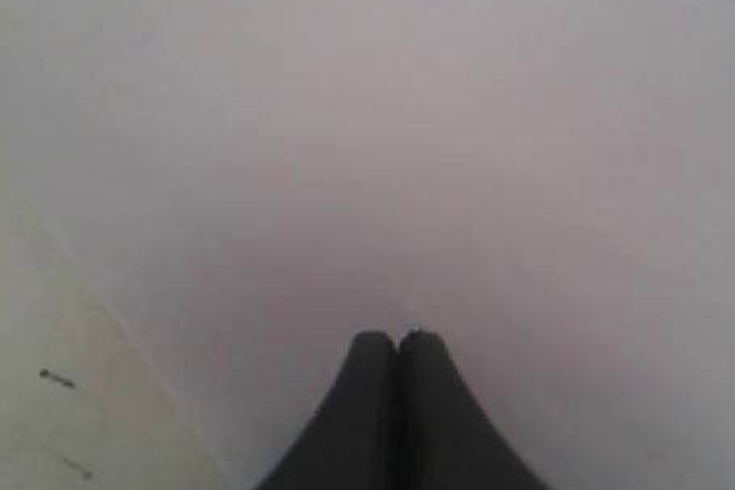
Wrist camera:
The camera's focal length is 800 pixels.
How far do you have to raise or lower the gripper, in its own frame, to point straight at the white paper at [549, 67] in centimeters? up: 3.4cm
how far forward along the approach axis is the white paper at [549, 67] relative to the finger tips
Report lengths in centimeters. approx. 6.8cm
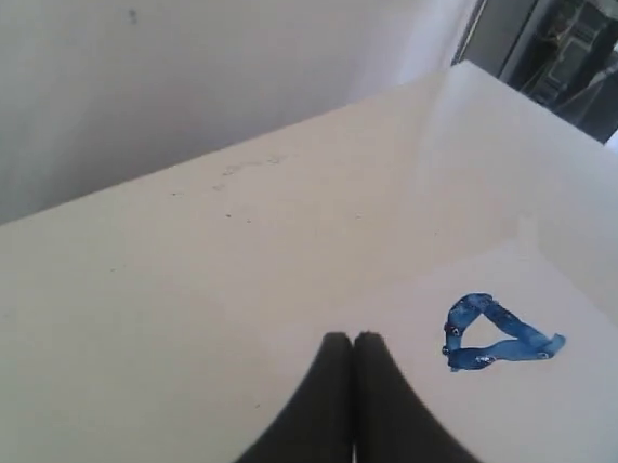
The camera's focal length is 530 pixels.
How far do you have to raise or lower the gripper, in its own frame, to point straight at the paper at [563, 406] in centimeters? down: 18.0cm
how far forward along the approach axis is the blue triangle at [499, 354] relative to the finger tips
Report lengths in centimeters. approx. 24.2cm
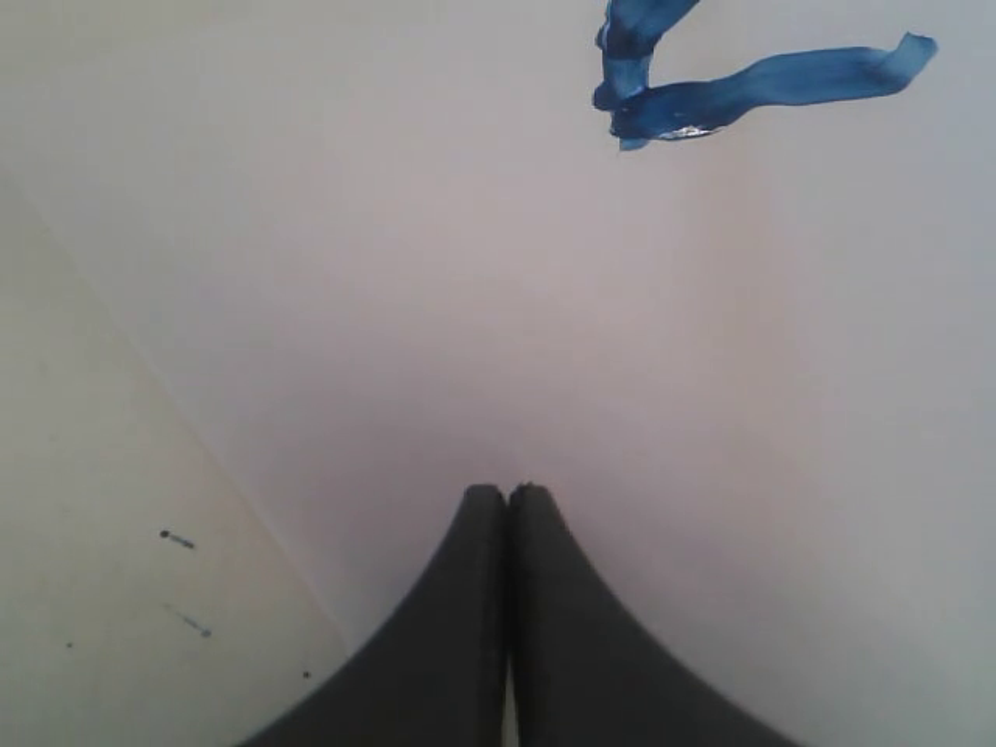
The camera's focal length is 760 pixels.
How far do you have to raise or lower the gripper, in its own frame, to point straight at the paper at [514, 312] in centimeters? up: 2.3cm
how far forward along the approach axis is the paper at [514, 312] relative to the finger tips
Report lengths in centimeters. approx. 4.6cm
